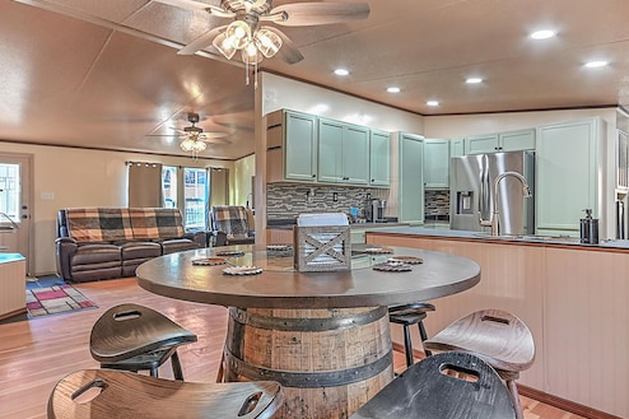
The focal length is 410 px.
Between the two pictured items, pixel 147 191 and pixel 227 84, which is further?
pixel 147 191

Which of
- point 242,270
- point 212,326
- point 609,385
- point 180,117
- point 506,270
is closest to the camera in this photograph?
point 242,270

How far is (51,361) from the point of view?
279 centimetres

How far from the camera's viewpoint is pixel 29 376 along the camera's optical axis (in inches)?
99.6

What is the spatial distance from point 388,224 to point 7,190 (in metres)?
6.33

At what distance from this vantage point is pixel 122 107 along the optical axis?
16.6 ft

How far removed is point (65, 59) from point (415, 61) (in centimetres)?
311

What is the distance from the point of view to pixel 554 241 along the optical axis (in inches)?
90.9

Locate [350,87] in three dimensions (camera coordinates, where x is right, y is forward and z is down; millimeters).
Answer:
(404, 4617, -1370)

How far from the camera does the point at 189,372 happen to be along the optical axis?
8.45ft

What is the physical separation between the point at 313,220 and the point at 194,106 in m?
4.26

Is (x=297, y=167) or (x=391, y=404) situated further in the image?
(x=297, y=167)

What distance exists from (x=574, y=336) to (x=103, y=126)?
20.4ft

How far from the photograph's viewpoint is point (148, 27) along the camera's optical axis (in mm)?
3007

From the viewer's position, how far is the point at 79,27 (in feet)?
9.71

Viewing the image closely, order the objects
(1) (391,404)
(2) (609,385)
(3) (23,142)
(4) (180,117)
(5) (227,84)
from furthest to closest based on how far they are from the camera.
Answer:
1. (3) (23,142)
2. (4) (180,117)
3. (5) (227,84)
4. (2) (609,385)
5. (1) (391,404)

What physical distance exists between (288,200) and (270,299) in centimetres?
343

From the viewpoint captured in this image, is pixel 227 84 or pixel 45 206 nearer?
pixel 227 84

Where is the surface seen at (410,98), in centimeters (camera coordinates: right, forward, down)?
(118, 510, -137)

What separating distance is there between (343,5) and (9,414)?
8.64ft

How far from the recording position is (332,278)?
1.31 m

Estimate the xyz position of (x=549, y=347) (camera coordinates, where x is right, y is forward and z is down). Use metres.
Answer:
(1.27, 2.25, 0.75)

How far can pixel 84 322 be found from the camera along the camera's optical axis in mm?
3736
